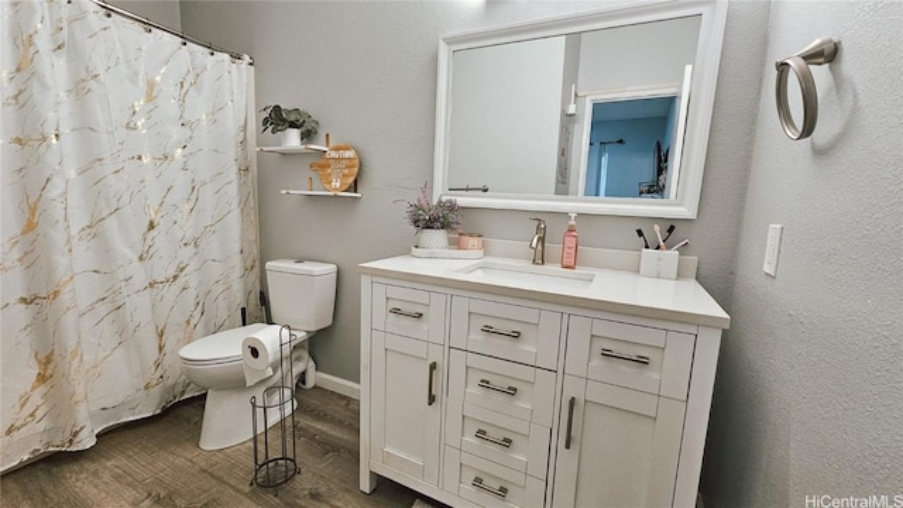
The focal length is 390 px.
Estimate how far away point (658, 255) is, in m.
1.39
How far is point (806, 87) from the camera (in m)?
0.80
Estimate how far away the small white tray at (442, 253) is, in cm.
165.8
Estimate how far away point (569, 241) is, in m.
1.51
